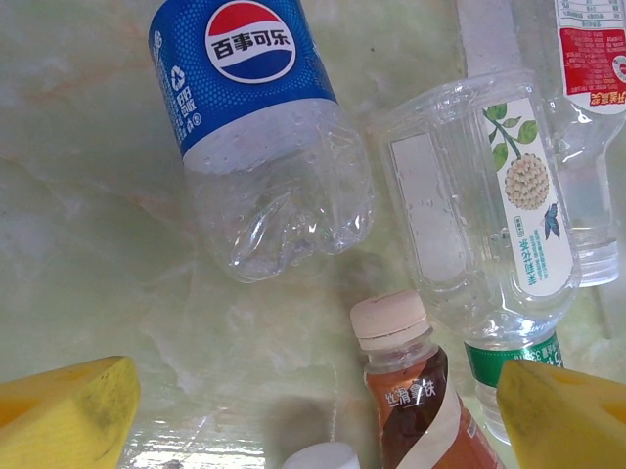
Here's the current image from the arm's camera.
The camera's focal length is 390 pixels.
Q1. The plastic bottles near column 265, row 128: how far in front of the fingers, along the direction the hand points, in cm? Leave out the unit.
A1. 4.2

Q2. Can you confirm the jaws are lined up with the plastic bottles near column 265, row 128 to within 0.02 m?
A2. No.

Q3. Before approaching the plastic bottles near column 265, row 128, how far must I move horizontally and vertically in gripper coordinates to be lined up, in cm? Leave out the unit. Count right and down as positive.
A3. -1.6, -4.5

